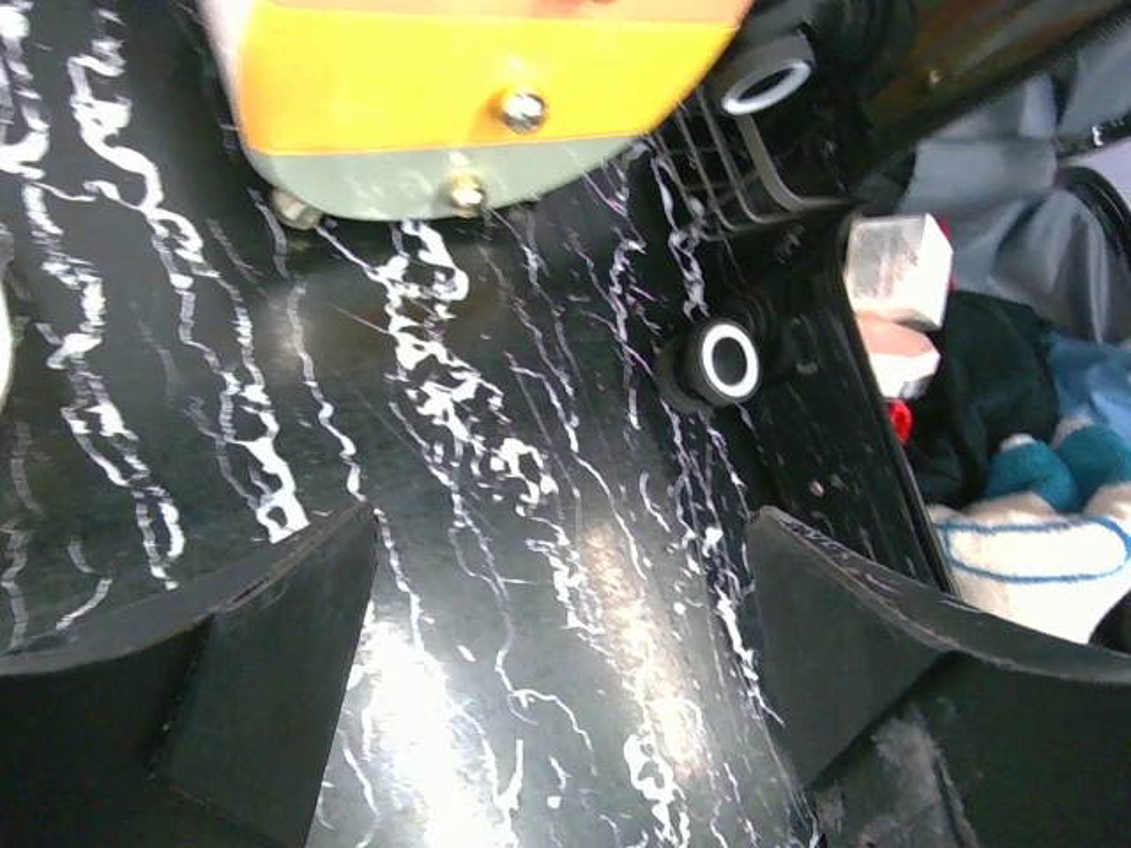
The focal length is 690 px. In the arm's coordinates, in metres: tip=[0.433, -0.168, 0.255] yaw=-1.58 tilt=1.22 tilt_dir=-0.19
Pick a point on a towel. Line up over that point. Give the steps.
Towel: pixel (1038, 555)
Going straight down, the gripper lands at: (356, 593)
Gap right in the image ~ 0.329 m
Gap up in the image ~ 0.024 m
Image right, in the arm's axes = (cos(yaw), sin(yaw)) = (cos(-1.58), sin(-1.58)) = (-0.009, -1.000)
Image up, in the arm's axes = (-sin(yaw), cos(yaw)) = (1.000, -0.009)
Move = gap right * image right + gap up * image up = 0.329 * (-0.009, -1.000) + 0.024 * (1.000, -0.009) = (0.021, -0.329) m
Target = tip + move = (0.433, -0.168) + (0.021, -0.329) = (0.454, -0.497) m
Distance to move = sqrt(0.021**2 + (-0.329)**2) = 0.330 m
Lined up before moving (within 0.02 m)? 0.330 >= 0.02, so no
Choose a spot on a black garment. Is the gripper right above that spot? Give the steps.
Black garment: pixel (992, 393)
Going straight down, the gripper lands at: (356, 593)
Gap right in the image ~ 0.337 m
Gap up in the image ~ 0.123 m
Image right, in the arm's axes = (cos(yaw), sin(yaw)) = (cos(-1.58), sin(-1.58)) = (-0.009, -1.000)
Image up, in the arm's axes = (-sin(yaw), cos(yaw)) = (1.000, -0.009)
Move = gap right * image right + gap up * image up = 0.337 * (-0.009, -1.000) + 0.123 * (1.000, -0.009) = (0.120, -0.338) m
Target = tip + move = (0.433, -0.168) + (0.120, -0.338) = (0.553, -0.506) m
Distance to move = sqrt(0.120**2 + (-0.338)**2) = 0.359 m
Lined up (within 0.02 m)? 0.359 >= 0.02, so no
